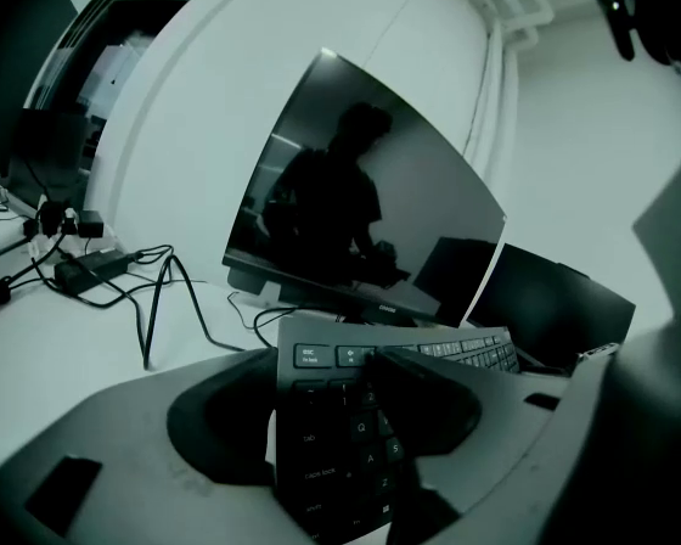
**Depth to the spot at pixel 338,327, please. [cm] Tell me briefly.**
The spot at pixel 338,327 sits about 10.0 centimeters away.

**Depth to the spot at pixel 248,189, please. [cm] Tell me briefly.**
The spot at pixel 248,189 sits about 21.3 centimeters away.

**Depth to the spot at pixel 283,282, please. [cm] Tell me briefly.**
The spot at pixel 283,282 sits about 27.4 centimeters away.

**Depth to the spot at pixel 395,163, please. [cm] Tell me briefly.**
The spot at pixel 395,163 sits about 26.7 centimeters away.

